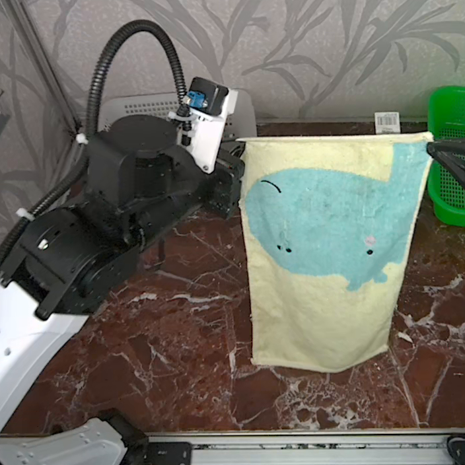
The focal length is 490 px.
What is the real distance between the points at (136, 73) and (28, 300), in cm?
86.6
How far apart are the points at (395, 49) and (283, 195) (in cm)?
63.5
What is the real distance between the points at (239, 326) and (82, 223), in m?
0.556
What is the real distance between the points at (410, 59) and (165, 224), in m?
0.854
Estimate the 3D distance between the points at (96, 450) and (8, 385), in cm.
27.5
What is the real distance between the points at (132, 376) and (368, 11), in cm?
85.9
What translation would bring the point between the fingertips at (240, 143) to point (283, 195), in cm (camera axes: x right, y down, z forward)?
5.5, 6.6, 2.9
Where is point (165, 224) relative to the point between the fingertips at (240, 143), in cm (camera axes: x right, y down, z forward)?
-5.9, 8.4, -14.3
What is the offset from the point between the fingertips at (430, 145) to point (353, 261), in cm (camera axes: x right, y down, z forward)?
-8.4, 15.8, 7.8
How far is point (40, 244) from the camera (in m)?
0.397
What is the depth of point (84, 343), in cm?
88.1
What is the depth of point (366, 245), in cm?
66.2
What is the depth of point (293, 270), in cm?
70.3
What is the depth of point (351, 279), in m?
0.691
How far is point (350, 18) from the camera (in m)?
1.065
